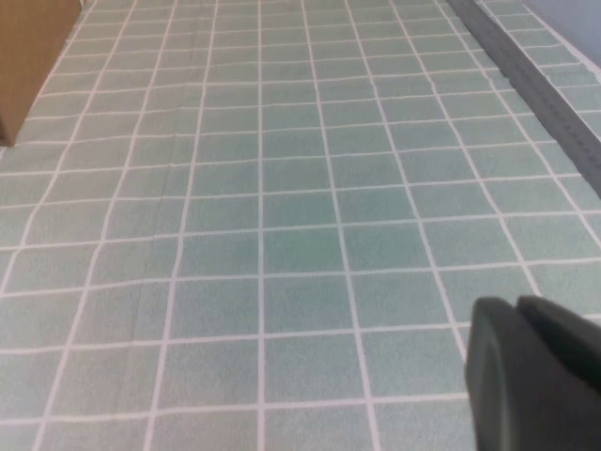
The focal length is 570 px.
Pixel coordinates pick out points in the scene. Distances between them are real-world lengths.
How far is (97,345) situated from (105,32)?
0.424 m

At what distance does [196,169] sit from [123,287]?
0.116 meters

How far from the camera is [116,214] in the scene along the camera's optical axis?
0.359 metres

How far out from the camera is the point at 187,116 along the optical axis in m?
0.454

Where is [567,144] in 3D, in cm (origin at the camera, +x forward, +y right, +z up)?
(40.2, 19.3, 6.2)

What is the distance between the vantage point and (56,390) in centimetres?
26.2

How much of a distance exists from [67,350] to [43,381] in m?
0.018

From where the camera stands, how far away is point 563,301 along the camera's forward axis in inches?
11.46

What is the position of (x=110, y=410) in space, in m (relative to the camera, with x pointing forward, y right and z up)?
(0.252, -0.081, -0.079)

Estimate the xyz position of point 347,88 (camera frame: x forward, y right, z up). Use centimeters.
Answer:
(47.7, 4.6, 12.1)

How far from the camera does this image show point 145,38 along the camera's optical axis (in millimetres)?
581

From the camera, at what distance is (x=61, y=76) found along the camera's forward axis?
0.518m

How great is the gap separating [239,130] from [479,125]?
17.9 centimetres

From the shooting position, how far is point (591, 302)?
0.291 metres

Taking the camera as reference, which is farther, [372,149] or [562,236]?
[372,149]

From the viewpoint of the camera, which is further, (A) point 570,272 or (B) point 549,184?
(B) point 549,184

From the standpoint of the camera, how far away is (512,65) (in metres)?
0.497

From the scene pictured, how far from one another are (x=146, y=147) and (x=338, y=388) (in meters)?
0.248

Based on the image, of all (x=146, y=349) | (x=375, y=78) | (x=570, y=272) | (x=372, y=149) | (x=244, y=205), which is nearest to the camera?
(x=146, y=349)

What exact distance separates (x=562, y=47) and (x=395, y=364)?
398 millimetres

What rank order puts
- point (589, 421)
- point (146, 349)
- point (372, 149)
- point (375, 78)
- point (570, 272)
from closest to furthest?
point (589, 421) → point (146, 349) → point (570, 272) → point (372, 149) → point (375, 78)

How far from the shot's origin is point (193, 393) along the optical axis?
0.844 ft

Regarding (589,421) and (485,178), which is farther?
(485,178)
